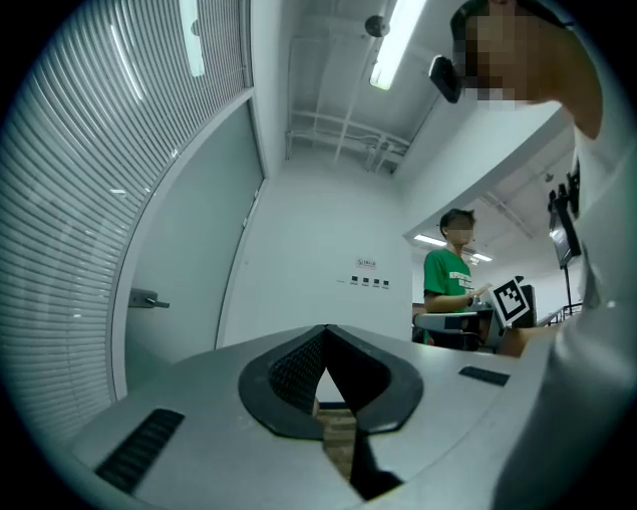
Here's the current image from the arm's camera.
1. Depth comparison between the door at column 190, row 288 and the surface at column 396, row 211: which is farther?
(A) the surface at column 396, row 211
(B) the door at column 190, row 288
(A)
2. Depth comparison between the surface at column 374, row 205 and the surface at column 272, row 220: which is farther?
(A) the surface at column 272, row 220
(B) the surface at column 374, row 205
(B)
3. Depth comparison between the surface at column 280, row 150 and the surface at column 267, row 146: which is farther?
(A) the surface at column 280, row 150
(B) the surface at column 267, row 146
(A)
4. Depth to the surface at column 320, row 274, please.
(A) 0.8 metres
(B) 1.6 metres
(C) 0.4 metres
(B)
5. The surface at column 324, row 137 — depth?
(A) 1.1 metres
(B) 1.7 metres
(B)
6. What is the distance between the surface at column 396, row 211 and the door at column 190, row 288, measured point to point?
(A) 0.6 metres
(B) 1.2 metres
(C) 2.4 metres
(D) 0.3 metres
(C)
